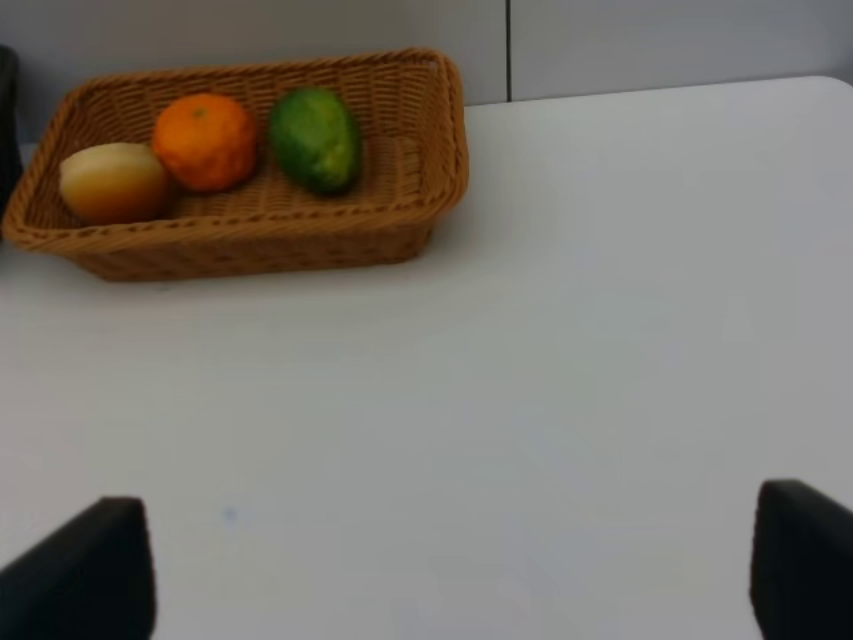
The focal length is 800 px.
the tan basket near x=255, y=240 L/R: Left
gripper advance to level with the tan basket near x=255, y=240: 37.5 cm
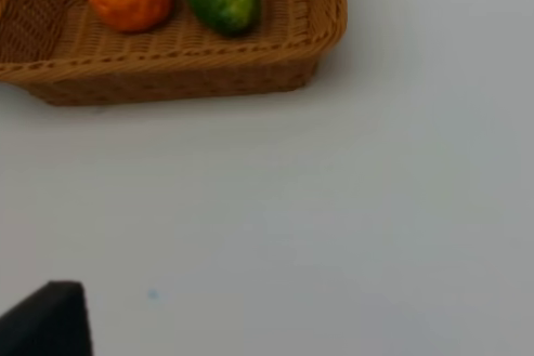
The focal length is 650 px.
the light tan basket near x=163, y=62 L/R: Left
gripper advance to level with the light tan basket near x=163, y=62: 36.0 cm
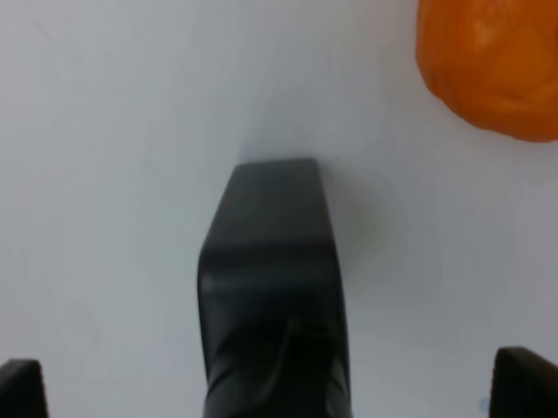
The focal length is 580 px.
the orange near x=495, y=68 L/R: Right
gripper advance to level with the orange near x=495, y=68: 7.0 cm
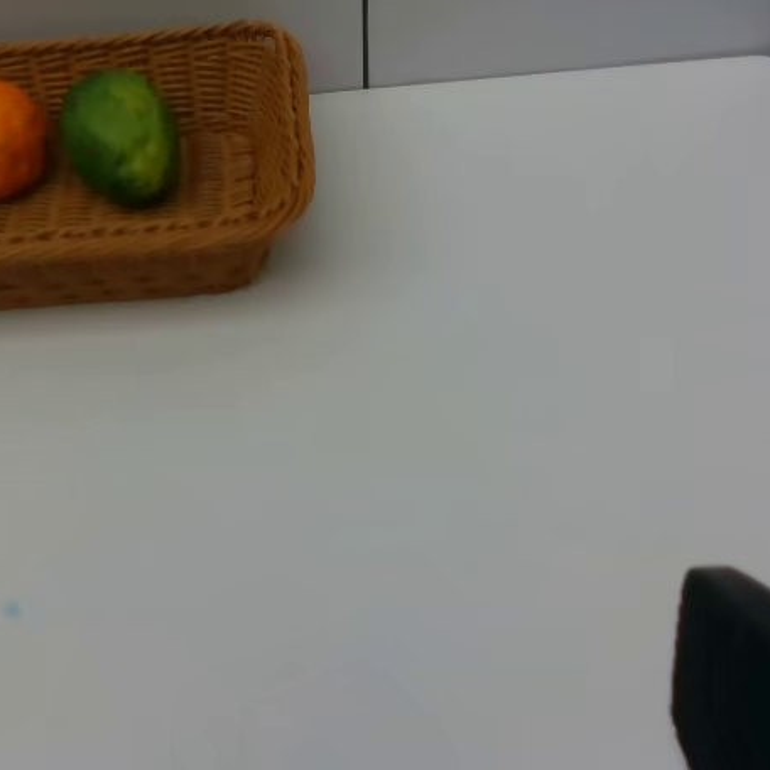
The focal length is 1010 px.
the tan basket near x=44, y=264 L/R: Left
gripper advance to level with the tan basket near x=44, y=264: 37.5 cm
